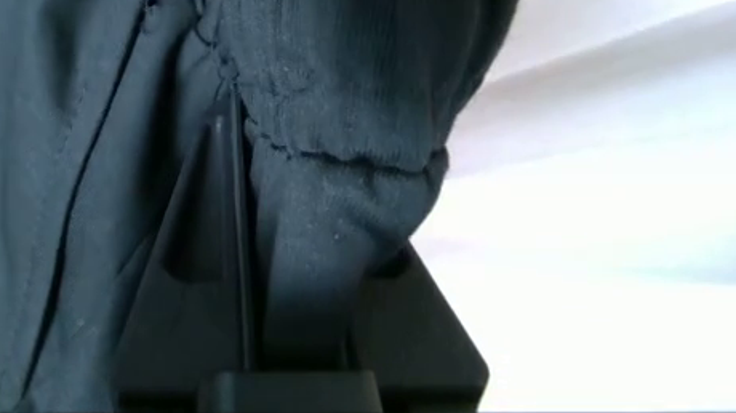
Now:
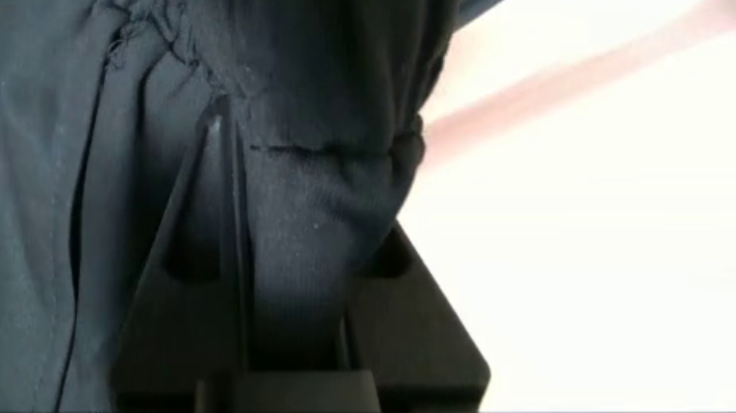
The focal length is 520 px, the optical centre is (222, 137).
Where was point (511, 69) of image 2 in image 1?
[614, 22]
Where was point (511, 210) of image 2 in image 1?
[578, 172]
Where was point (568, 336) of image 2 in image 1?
[609, 307]
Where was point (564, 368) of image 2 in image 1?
[595, 337]
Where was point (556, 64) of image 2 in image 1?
[668, 22]
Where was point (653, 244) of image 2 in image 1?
[729, 228]
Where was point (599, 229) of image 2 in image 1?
[671, 205]
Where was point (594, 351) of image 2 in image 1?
[633, 325]
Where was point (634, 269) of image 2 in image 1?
[699, 251]
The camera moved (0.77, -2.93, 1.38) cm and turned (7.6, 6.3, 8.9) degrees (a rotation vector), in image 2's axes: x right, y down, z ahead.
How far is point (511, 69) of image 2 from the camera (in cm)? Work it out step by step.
In image 1: (614, 22)
Lens distortion: too large to triangulate
Depth ≈ 63.2 cm
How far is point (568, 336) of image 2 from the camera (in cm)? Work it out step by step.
In image 1: (609, 307)
Lens distortion: too large to triangulate
Depth ≈ 71.5 cm
